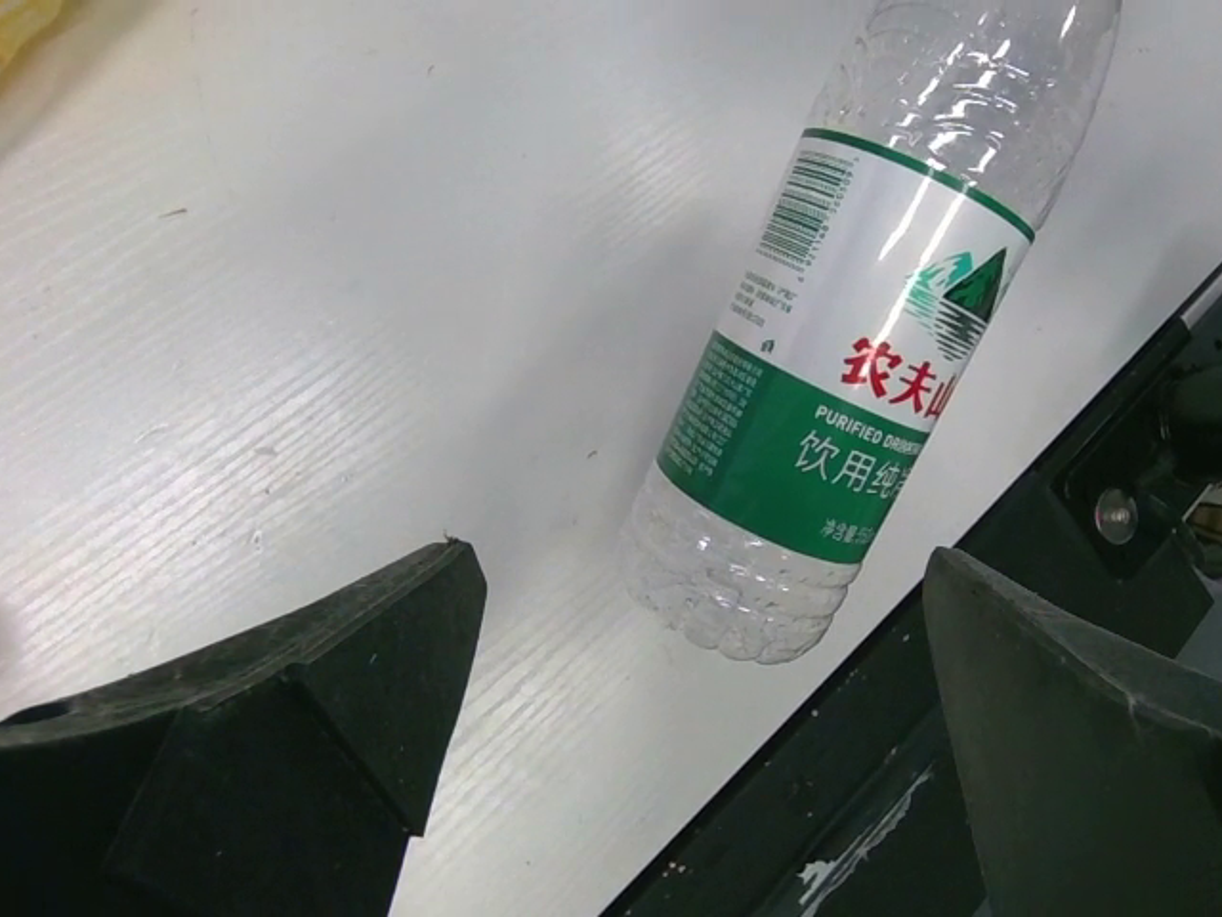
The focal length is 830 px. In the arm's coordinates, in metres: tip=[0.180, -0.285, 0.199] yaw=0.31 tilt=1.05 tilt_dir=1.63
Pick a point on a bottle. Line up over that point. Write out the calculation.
Bottle: at (942, 142)
Spot straight below the gripper: (530, 557)
Gap right in the image: about 0.056 m
Gap up in the image: about 0.091 m
Image right, in the arm's axes = (cos(yaw), sin(yaw)) = (cos(0.31), sin(0.31)) = (0.952, 0.305)
Image up, in the arm's axes = (-sin(yaw), cos(yaw)) = (-0.305, 0.952)
Move = gap right * image right + gap up * image up = 0.056 * (0.952, 0.305) + 0.091 * (-0.305, 0.952) = (0.026, 0.104) m
New position = tip + move = (0.180, -0.285) + (0.026, 0.104) = (0.206, -0.181) m
Length of the move = sqrt(0.026^2 + 0.104^2) = 0.107 m
Lined up before the move (within 0.02 m)? 0.107 >= 0.02, so no
